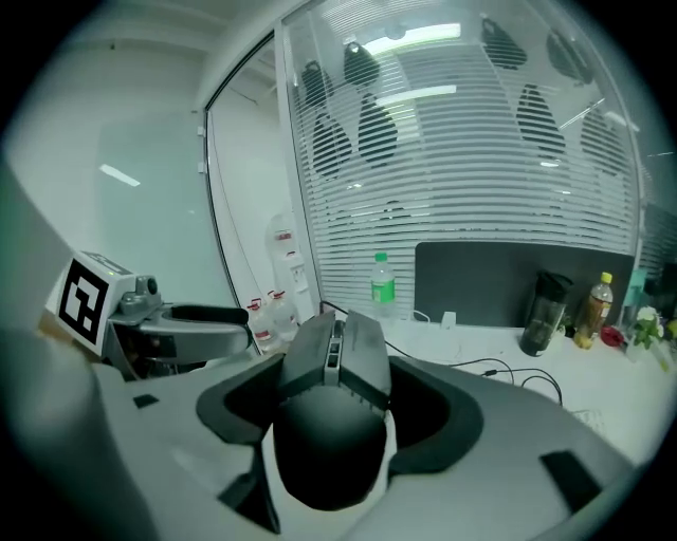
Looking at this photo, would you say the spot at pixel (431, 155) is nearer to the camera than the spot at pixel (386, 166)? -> Yes
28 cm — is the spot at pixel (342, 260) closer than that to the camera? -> No
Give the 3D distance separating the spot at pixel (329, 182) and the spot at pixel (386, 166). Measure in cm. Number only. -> 20.1
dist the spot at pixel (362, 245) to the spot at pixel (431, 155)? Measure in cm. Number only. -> 34.0
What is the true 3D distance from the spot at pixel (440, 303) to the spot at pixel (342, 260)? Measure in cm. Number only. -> 34.5
